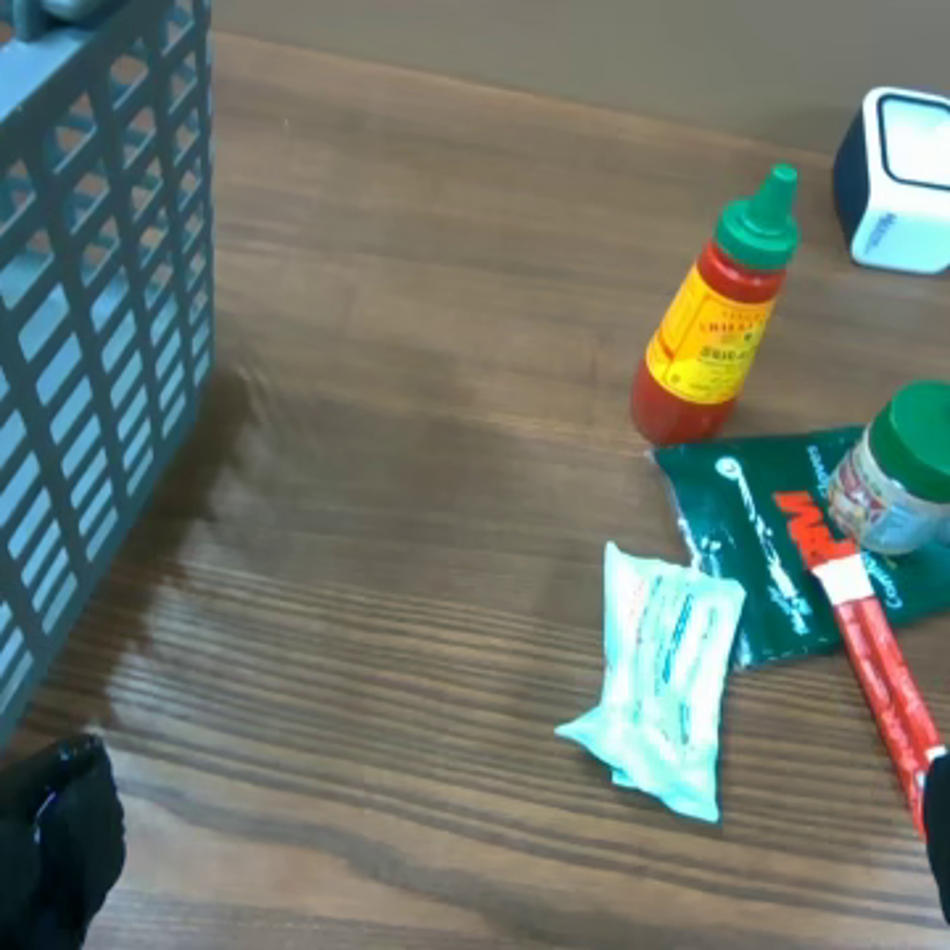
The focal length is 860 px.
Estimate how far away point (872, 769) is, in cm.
43.1
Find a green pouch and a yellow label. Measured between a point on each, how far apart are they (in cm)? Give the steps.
Green pouch: at (729, 473), depth ≈ 50.6 cm
Yellow label: at (705, 341), depth ≈ 46.2 cm
Offset across the image ≈ 7.4 cm
Depth offset = 50.6 - 46.2 = 4.4 cm
Distance = √(offset across the image² + depth offset²) = √(7.4² + 4.4²) = 8.6 cm
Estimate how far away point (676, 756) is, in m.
0.389
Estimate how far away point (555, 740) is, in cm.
41.1
